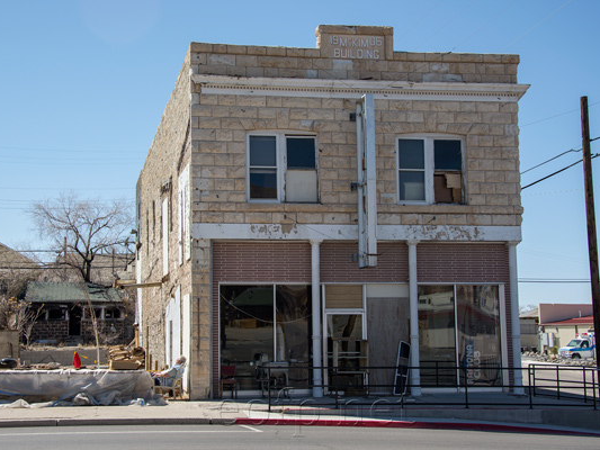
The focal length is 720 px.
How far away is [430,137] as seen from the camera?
18.5 m

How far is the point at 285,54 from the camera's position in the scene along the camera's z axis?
18.0m

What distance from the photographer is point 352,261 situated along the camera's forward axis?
17.8 metres

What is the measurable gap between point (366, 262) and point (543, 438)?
5698 mm

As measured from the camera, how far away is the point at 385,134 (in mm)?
18109

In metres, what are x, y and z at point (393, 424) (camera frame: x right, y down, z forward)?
(1.84, 3.93, 14.12)

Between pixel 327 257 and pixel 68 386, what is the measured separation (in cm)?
678

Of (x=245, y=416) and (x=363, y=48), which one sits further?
(x=363, y=48)

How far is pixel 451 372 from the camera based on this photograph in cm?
1798

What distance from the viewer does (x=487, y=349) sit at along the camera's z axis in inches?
720

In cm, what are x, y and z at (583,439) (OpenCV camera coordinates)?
(530, 401, 1347)

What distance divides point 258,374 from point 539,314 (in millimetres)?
57590

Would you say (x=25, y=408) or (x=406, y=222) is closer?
(x=25, y=408)

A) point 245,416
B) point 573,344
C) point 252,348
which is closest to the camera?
point 245,416

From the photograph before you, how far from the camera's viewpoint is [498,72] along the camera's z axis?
18872mm

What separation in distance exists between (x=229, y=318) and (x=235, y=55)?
256 inches

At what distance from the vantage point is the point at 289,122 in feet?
58.1

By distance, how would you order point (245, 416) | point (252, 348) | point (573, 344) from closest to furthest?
point (245, 416)
point (252, 348)
point (573, 344)

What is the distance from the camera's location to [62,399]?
15914 millimetres

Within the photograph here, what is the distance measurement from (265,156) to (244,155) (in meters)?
0.60

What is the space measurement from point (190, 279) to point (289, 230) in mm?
2666

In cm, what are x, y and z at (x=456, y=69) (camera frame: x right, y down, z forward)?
(407, -406, 1869)

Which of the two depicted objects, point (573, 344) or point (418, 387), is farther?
point (573, 344)
